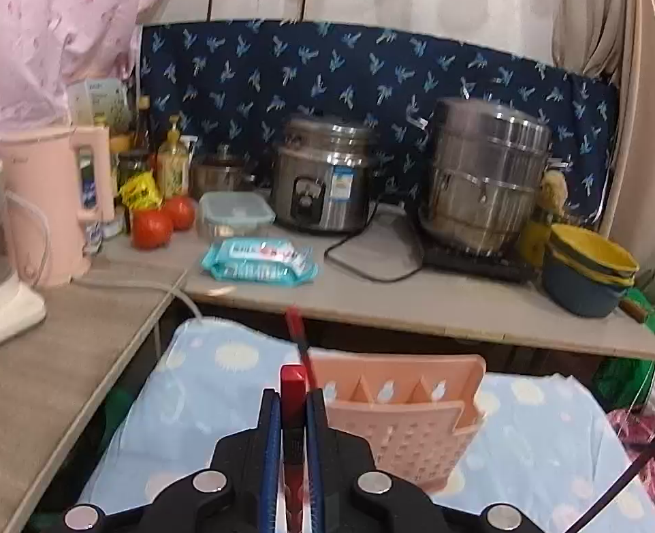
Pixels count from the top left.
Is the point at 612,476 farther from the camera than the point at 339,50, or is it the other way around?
The point at 339,50
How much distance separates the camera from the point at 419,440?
~34.5 centimetres
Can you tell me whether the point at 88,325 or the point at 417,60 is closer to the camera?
The point at 88,325
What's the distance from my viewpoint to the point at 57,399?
~36.8 centimetres
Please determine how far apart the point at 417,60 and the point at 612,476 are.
~105.2 centimetres
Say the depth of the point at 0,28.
~47.4 centimetres
